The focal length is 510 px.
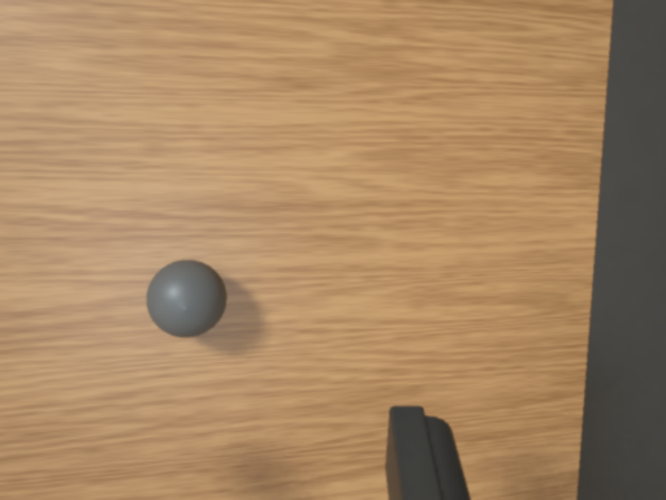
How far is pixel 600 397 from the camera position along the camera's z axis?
4.240ft

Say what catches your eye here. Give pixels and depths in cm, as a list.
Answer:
- ball [186, 298]: 17.8 cm

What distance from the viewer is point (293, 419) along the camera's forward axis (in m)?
0.223

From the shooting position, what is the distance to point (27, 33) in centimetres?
18.2

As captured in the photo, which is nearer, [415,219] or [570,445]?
[415,219]

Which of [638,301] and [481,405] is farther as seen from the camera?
[638,301]

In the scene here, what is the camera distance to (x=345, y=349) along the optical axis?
223 millimetres

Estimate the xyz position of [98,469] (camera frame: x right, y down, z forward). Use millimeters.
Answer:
(-96, 89, 209)

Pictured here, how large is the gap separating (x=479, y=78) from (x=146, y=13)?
5.33 inches

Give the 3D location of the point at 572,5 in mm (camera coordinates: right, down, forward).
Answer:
(104, -106, 222)

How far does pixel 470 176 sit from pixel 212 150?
0.110 metres

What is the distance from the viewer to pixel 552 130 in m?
0.228

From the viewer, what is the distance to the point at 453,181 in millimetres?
222

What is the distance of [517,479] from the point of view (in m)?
0.251

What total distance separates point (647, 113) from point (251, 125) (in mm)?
1297

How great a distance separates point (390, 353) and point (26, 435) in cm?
15.1

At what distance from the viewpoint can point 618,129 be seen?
119.7cm

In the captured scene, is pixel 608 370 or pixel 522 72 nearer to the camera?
pixel 522 72
